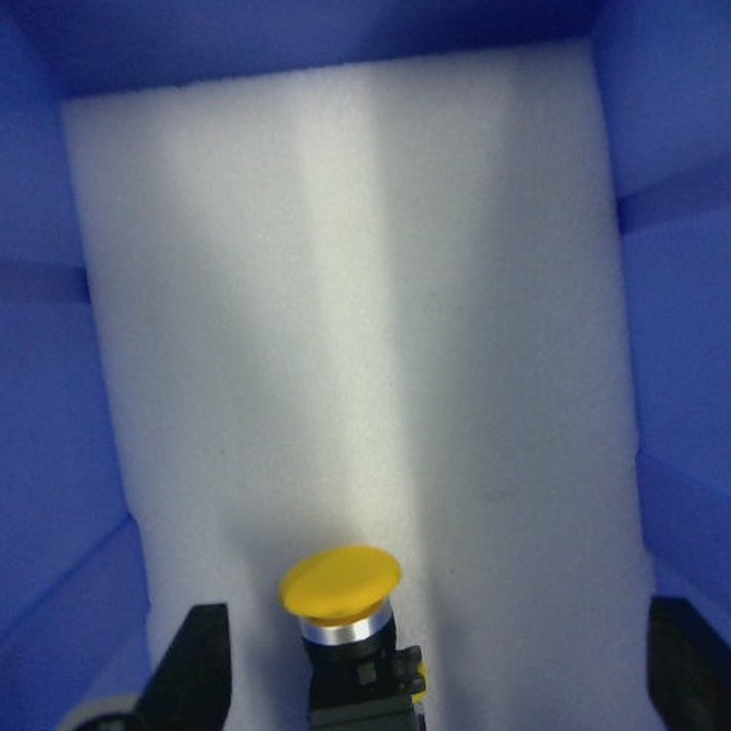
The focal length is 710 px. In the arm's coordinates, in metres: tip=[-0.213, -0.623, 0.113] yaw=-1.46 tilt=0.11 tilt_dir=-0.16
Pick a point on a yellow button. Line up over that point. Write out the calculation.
Yellow button: pixel (339, 586)
Spot straight below the gripper: (412, 535)
Gap right in the image: about -0.024 m
Gap up in the image: about -0.009 m
Image right, in the arm's axes = (cos(yaw), sin(yaw)) = (cos(-1.46), sin(-1.46)) = (0.111, -0.994)
Image up, in the arm's axes = (-sin(yaw), cos(yaw)) = (0.994, 0.111)
Move = gap right * image right + gap up * image up = -0.024 * (0.111, -0.994) + (-0.009) * (0.994, 0.111) = (-0.012, 0.023) m
Target = tip + move = (-0.213, -0.623) + (-0.012, 0.023) = (-0.225, -0.600) m
Length of the move = sqrt((-0.012)^2 + 0.023^2) = 0.026 m
Lined up before moving (within 0.02 m)? 0.026 >= 0.02, so no
